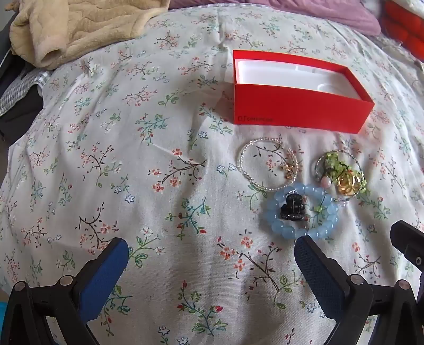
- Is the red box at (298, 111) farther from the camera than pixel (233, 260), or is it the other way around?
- The red box at (298, 111) lies farther out.
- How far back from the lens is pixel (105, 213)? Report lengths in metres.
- It's roughly 0.178 m from the lens.
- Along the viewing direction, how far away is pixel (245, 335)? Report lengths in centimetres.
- Its depth is about 11.6 cm.
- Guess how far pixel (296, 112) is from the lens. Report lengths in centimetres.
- Around 20.2 cm.
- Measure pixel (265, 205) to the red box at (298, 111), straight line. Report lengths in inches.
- My estimate is 4.6 in.
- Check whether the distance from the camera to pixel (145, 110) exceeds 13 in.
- Nope
